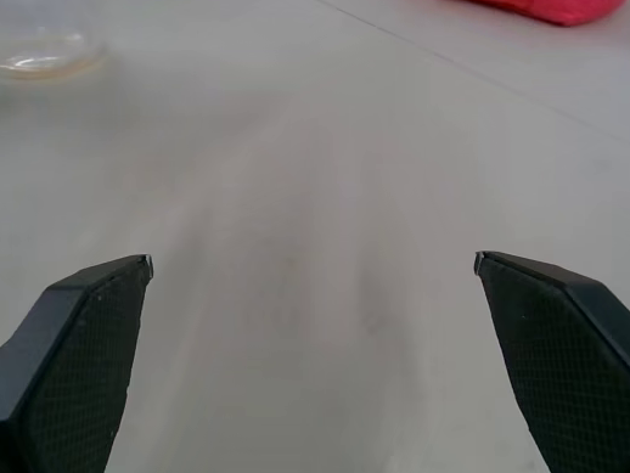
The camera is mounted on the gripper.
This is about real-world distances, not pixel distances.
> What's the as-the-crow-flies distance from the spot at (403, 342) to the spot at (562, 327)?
11.6cm
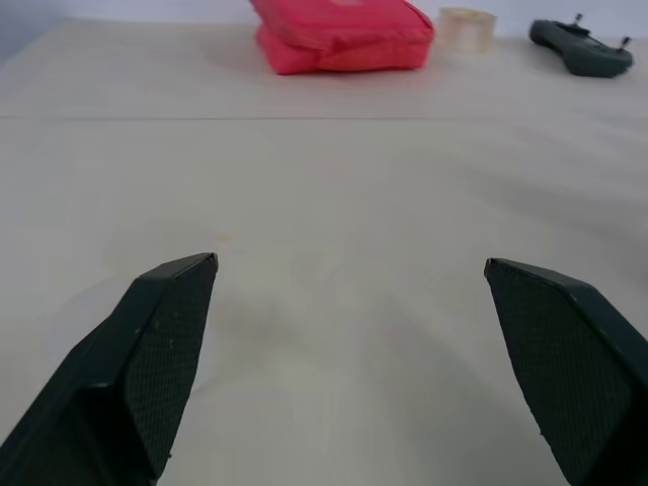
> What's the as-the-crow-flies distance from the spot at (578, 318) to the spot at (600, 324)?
0.4cm
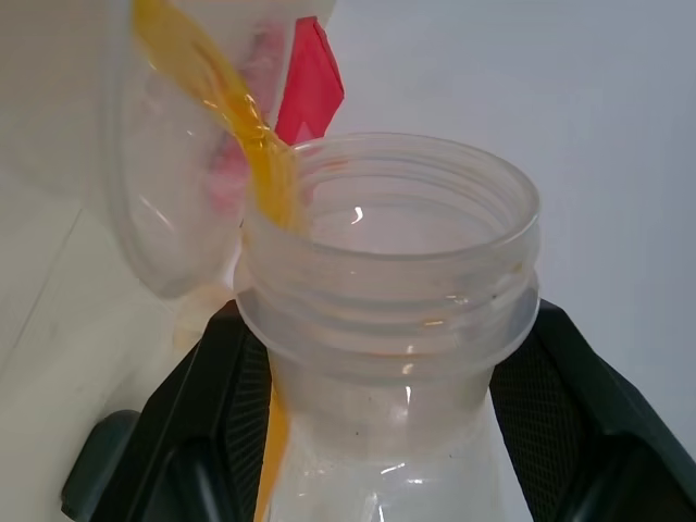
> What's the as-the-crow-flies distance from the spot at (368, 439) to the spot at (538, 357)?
3.8cm
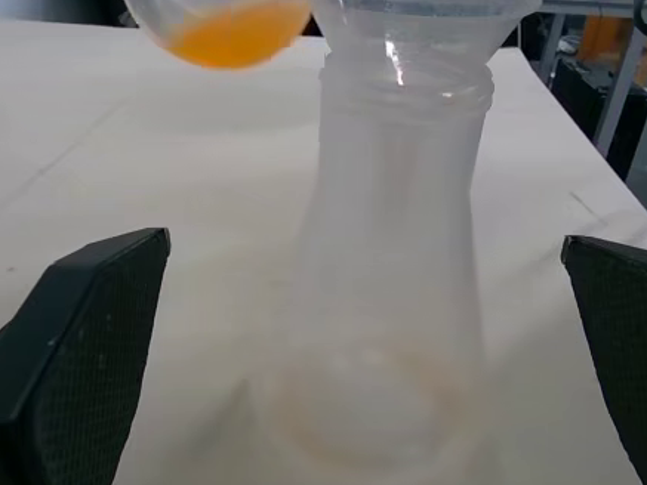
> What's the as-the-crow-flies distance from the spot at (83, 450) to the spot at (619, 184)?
41.6cm
